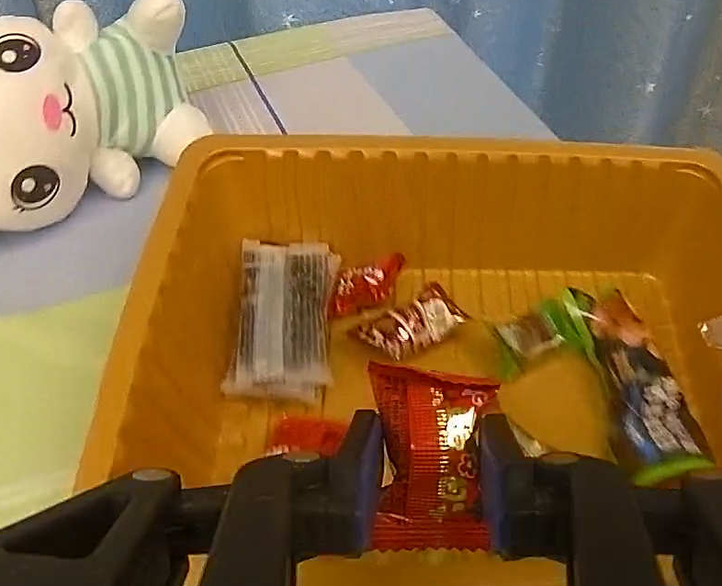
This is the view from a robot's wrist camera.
From pixel 606,73, how far is the plush rabbit at 29,121? Measure in millimetres. No need to be exact. 672
Could you tell me how far apart the grey striped packet at 279,332 and the orange tray at 452,167 really are? Measure in millimetres. No need to be exact. 112
How far is the red snack packet at 438,461 away from pixel 196,185? Measure in millimetres. No need to be exact. 206
